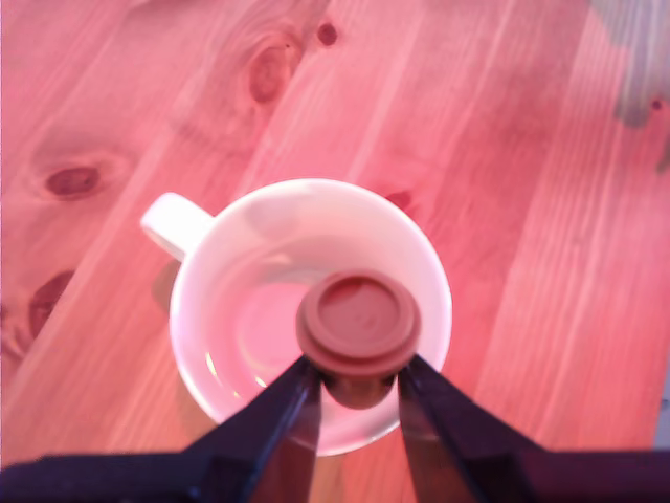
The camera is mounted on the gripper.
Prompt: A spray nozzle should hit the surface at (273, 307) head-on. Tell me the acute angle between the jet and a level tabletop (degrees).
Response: 88

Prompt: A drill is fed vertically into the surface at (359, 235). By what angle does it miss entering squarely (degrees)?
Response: 78

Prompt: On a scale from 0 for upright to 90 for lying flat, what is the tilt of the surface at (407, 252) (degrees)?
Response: 22

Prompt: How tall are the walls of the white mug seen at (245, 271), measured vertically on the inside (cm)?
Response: 7.3

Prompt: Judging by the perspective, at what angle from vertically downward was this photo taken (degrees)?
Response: 16

